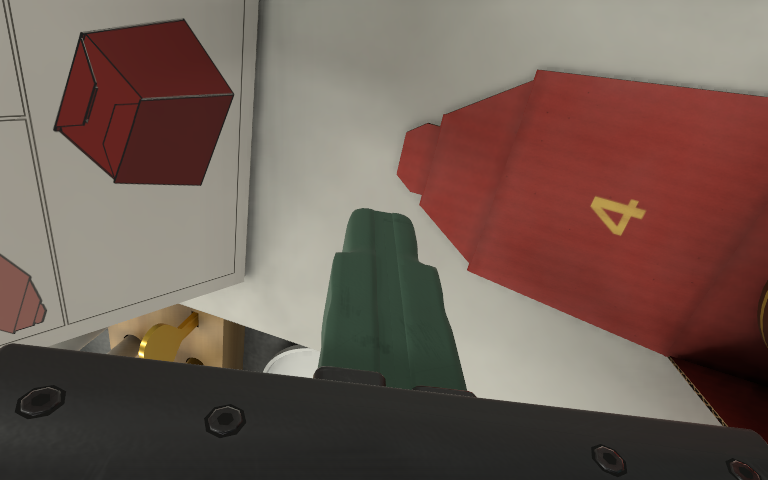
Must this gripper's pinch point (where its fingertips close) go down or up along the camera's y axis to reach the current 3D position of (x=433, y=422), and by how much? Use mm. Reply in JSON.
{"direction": "down", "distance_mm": 25}

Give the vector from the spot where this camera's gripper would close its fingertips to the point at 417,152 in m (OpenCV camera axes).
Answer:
(0.019, -0.042, 0.076)

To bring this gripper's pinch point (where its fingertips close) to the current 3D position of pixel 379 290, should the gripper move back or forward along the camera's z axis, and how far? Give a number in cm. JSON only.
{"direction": "back", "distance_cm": 4.3}

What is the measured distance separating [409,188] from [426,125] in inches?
1.31

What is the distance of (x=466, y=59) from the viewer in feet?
0.677

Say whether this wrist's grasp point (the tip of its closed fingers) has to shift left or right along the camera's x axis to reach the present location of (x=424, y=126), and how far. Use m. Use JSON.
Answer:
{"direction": "right", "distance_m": 0.022}

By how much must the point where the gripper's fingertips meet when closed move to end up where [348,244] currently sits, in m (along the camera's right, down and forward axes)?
(-0.008, 0.002, -0.023)

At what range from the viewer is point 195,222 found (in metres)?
0.244

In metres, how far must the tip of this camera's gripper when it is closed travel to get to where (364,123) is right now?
0.097

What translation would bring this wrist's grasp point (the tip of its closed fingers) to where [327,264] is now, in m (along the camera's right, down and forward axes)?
(-0.031, 0.015, 0.122)

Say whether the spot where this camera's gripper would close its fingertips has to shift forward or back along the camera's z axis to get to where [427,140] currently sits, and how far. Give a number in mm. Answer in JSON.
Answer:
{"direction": "forward", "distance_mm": 72}

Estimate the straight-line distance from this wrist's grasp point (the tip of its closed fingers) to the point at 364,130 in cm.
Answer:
9.7

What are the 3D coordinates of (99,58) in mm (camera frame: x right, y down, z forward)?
(-110, -70, 179)

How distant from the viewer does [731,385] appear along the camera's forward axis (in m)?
0.228

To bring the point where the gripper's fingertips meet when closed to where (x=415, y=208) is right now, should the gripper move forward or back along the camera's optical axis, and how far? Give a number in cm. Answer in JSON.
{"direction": "forward", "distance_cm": 9.2}

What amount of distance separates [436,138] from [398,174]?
0.027 m

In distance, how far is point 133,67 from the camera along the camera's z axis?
7.45 inches

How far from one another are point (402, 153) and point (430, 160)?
0.014m

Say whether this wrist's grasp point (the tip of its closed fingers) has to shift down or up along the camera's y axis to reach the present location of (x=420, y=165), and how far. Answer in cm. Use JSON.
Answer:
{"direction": "up", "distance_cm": 3.6}

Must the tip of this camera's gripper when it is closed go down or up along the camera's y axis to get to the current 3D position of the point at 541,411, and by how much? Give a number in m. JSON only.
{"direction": "down", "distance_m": 0.026}
